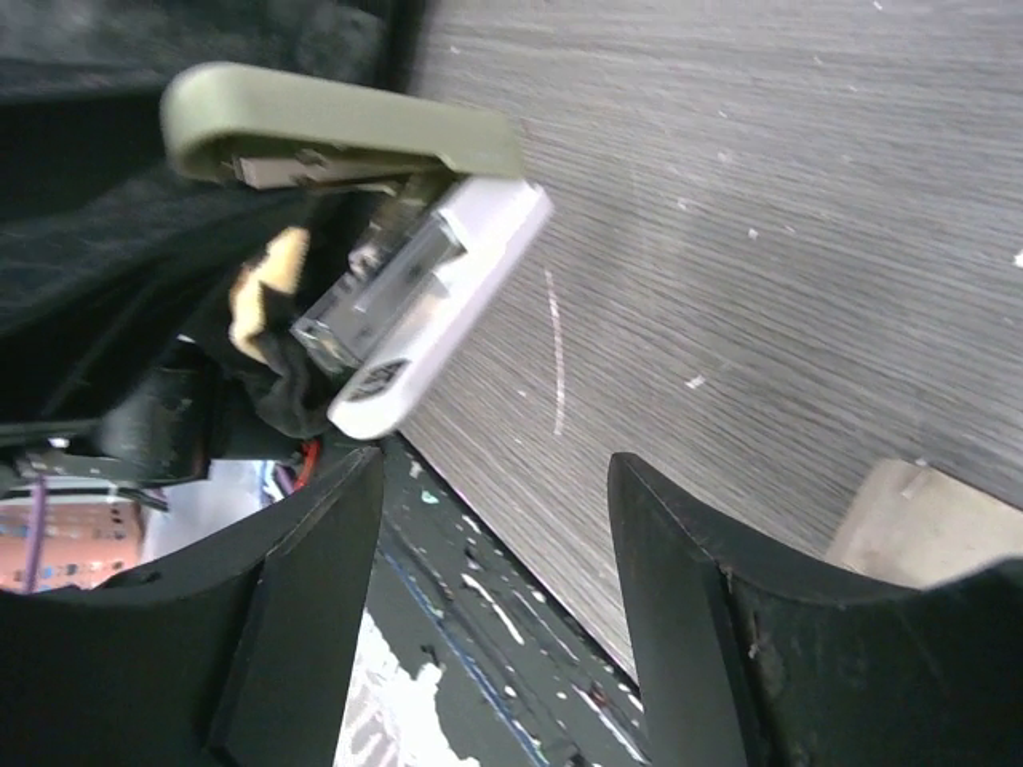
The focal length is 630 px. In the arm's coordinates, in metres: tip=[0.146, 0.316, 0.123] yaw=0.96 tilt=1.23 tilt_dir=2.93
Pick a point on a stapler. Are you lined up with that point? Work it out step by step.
Stapler: at (459, 216)
Spot straight below the gripper: (728, 477)
Offset right in the picture ≈ -0.018 m
Offset up in the picture ≈ 0.071 m
Picture right, in the arm's axes = (cos(yaw), sin(yaw)) = (cos(0.96), sin(0.96)) = (0.574, 0.819)
Picture up, in the arm's axes = (-sin(yaw), cos(yaw)) = (-0.819, 0.574)
Move = offset right · picture right + offset up · picture up = -0.018 · (0.574, 0.819) + 0.071 · (-0.819, 0.574) = (-0.068, 0.026) m
Target = tip + move = (0.146, 0.316) + (-0.068, 0.026) = (0.078, 0.342) m
Distance to move = √((-0.068)² + 0.026²) = 0.073 m
Lined up (within 0.02 m)? 0.073 ≥ 0.02, so no
